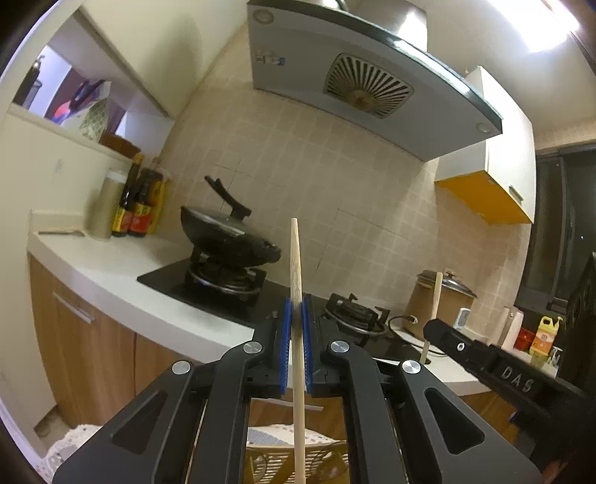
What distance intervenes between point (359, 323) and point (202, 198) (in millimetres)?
741

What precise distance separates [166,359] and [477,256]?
4.876 ft

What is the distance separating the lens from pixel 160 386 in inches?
2.19

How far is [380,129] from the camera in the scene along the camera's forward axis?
2.889 feet

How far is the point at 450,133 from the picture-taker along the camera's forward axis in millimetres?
660

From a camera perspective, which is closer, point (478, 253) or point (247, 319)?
point (247, 319)

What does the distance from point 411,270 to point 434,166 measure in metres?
0.543

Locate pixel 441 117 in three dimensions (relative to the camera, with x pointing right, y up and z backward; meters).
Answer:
(0.513, 0.462, -0.606)

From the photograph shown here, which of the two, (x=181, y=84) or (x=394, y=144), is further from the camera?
(x=394, y=144)

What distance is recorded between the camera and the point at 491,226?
103.1 centimetres

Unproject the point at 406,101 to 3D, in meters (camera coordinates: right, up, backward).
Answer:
(0.395, 0.525, -0.641)

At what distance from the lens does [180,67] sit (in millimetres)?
601

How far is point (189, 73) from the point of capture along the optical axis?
2.216ft

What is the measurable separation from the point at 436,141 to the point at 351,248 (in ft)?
1.975

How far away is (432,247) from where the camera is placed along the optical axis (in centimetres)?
99.9

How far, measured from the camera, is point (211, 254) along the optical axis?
54.6 centimetres

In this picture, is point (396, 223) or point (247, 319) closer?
point (247, 319)
